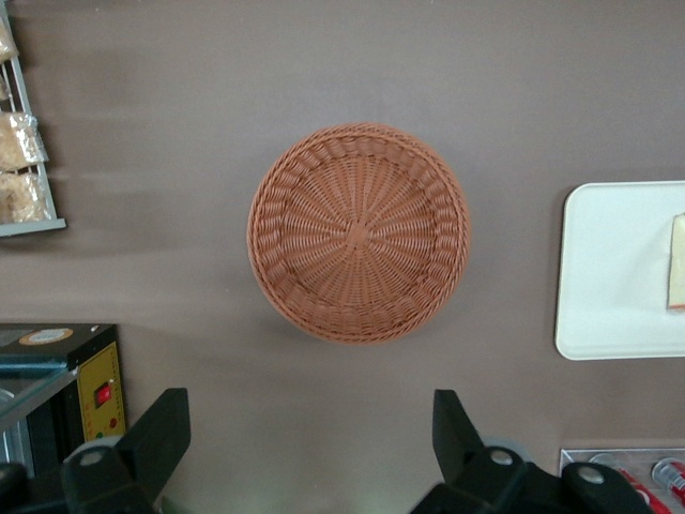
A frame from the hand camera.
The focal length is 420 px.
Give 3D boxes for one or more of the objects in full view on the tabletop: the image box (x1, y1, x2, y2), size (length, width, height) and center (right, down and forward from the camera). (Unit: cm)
- brown wicker basket: [247, 123, 470, 344], [28.3, 28.2, 5.9], [2.1, -2.8, 57.1] cm

